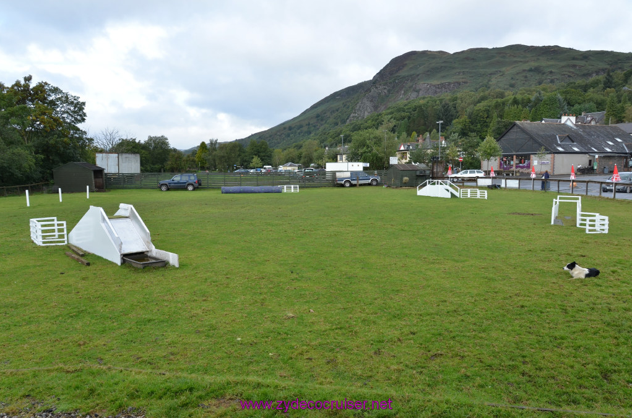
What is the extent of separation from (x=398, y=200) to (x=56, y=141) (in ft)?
116

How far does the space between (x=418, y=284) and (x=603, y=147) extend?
2799 inches

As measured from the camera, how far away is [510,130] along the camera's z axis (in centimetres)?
6697

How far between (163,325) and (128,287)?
2.16 metres

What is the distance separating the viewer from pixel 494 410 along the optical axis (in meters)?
3.33

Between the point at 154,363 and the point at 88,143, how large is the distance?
157 ft

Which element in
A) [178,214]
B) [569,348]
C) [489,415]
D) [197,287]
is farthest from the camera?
[178,214]

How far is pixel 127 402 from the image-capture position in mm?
3468

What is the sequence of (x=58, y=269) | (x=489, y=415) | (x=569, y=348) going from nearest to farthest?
(x=489, y=415) → (x=569, y=348) → (x=58, y=269)

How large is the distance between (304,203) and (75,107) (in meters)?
34.2

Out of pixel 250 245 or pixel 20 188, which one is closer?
pixel 250 245

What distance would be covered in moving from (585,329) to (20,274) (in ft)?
31.6

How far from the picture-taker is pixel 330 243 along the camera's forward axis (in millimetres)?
10484

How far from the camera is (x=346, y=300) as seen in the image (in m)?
6.14

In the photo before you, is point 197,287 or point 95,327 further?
point 197,287

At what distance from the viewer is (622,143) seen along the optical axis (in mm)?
64642

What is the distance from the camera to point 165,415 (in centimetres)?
331

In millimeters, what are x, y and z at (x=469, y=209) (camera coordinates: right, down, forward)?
(6923, 44, 17884)

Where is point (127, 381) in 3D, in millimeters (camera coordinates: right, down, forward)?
(-1788, 1639, 3761)

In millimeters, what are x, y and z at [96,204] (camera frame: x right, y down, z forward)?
(-11348, -206, 20511)

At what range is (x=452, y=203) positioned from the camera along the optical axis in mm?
21196

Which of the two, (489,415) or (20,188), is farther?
(20,188)

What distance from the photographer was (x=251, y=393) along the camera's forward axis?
3.57 meters
